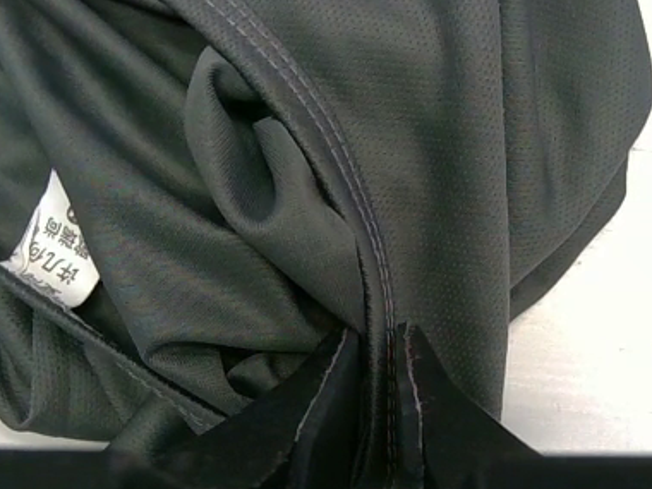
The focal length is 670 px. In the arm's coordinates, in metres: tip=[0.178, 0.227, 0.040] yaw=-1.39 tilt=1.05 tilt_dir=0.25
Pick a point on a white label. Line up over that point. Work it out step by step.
White label: pixel (50, 258)
Spot straight below the gripper: (378, 342)
Offset right in the image ≈ -0.074 m
Offset up in the image ≈ 0.018 m
Image right, in the arm's axes = (cos(yaw), sin(yaw)) = (cos(-1.39), sin(-1.39)) = (0.180, -0.984)
Image up, in the arm's axes = (-sin(yaw), cos(yaw)) = (0.984, 0.180)
Move = offset right · image right + offset up · image up = -0.074 · (0.180, -0.984) + 0.018 · (0.984, 0.180) = (0.004, 0.076) m
Goal = tip + move = (0.178, 0.227) + (0.004, 0.076) = (0.182, 0.303) m
Length of the move = √(0.004² + 0.076²) = 0.076 m
Lined up before the move (within 0.02 m)? 0.076 ≥ 0.02, so no
